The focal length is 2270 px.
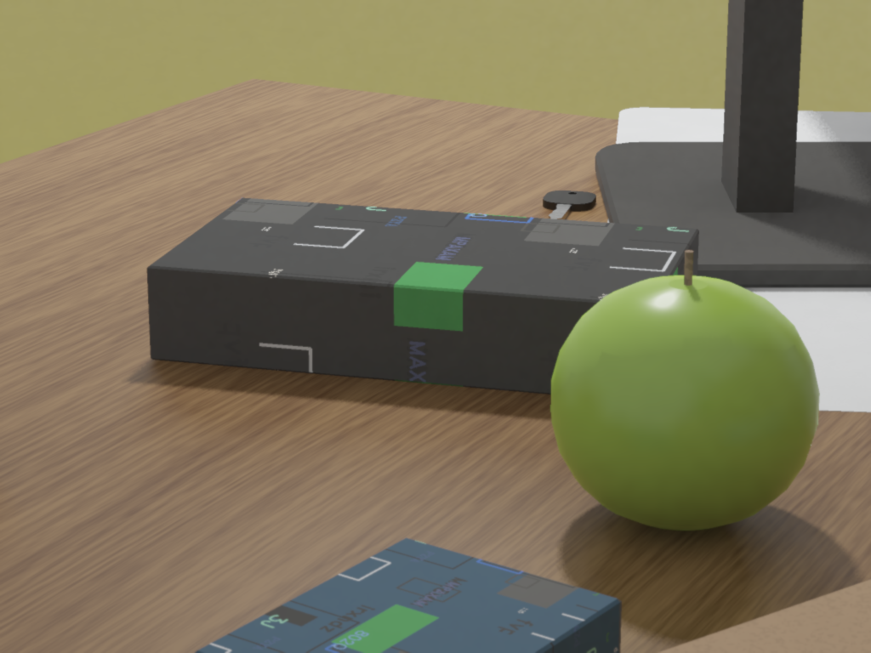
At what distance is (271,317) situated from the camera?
81.9cm

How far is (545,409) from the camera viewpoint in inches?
31.00

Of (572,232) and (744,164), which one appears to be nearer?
(572,232)

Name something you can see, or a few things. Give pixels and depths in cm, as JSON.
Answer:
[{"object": "key", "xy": [568, 202], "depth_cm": 103.9}]

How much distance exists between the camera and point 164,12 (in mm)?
5040

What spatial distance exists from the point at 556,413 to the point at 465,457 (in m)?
0.07

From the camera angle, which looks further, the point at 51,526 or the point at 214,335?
the point at 214,335

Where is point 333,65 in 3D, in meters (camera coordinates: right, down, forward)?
(-0.200, -0.512, 4.468)

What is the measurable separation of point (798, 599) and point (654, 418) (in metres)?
0.07

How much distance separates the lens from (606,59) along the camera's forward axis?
14.866 feet

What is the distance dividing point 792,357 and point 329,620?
7.03 inches

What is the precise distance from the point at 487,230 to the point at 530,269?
0.180 feet

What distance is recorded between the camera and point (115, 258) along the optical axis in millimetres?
966

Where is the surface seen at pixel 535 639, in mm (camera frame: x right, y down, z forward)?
(24, 75, 545)

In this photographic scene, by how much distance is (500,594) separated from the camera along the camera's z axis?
0.57 meters

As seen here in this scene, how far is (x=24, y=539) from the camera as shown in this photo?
0.68 meters

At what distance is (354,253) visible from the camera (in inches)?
33.12
